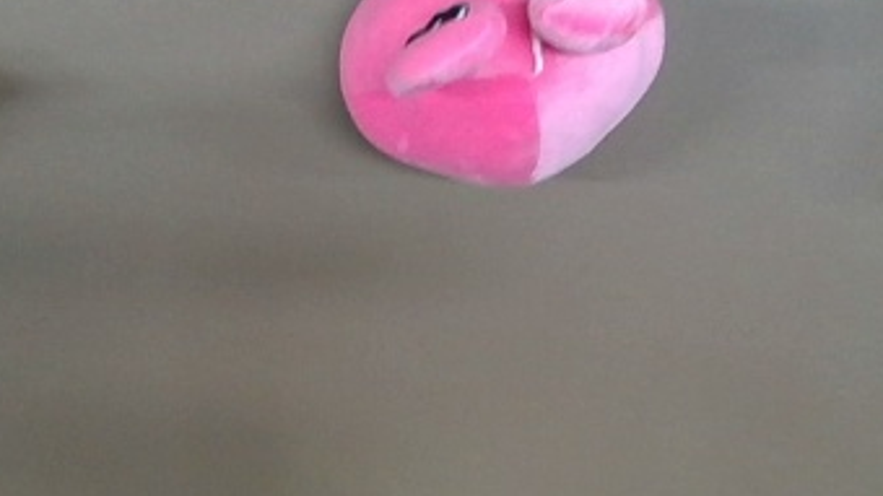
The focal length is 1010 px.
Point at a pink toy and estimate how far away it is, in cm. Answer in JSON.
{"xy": [505, 45], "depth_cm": 51.1}
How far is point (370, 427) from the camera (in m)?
0.746
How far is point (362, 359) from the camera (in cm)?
73.3
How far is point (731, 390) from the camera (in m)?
0.711
